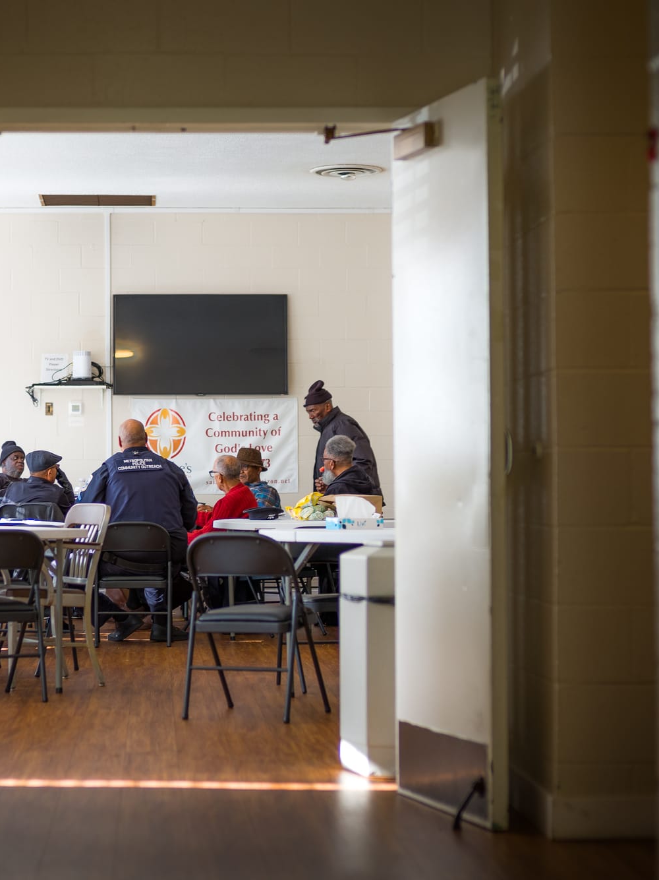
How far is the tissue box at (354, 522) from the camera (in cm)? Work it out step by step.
Edges: (325, 523), (383, 522)
True size ≈ 27.3 cm
Size in the image = √((383 − 325)² + (523 − 522)²) = 58 px
Focal length ≈ 1140 px
Depth = focal length × true size ÷ size in the image = 1140 × 27.3 ÷ 58 = 536.6 cm
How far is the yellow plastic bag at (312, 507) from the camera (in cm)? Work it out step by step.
Edges: (284, 510), (335, 515)
True size ≈ 27.1 cm
Size in the image = √((335 − 284)² + (515 − 510)²) = 51 px
Depth = focal length × true size ÷ size in the image = 1140 × 27.1 ÷ 51 = 605.8 cm
